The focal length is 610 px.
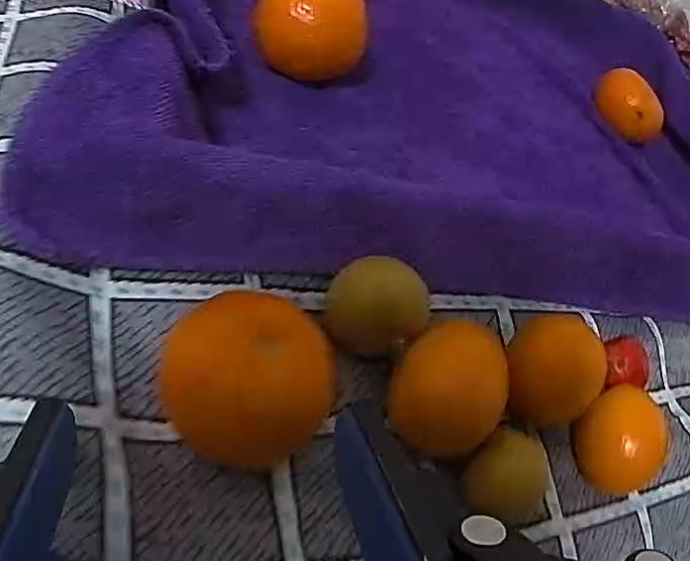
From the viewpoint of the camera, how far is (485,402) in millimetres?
152

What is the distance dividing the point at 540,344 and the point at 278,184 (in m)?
0.09

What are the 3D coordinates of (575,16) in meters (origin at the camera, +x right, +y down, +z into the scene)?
(0.154, -0.161, 0.342)

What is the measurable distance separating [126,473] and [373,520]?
0.201 ft

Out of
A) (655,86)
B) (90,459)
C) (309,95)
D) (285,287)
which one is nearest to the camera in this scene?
(90,459)

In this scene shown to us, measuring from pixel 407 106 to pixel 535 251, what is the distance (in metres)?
0.09

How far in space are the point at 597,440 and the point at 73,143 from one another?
0.17m

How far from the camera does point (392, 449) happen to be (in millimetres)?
101

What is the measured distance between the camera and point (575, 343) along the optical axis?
0.17 metres

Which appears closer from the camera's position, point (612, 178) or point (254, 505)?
point (254, 505)

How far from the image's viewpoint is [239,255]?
160mm

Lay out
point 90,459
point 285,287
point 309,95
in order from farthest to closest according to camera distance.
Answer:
point 309,95 > point 285,287 > point 90,459

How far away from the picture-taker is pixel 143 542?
11.8cm

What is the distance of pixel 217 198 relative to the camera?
0.477 feet

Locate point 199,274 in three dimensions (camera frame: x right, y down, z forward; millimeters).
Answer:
(-39, -2, 162)

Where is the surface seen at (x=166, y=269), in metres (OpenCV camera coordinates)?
(-0.047, -0.003, 0.156)

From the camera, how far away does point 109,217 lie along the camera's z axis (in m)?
0.14

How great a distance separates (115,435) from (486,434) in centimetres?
9.3

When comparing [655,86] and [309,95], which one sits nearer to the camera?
[309,95]

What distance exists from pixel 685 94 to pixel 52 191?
0.37 meters

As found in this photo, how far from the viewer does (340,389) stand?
0.525ft

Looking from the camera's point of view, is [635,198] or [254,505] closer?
[254,505]

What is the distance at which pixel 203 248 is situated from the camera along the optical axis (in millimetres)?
155
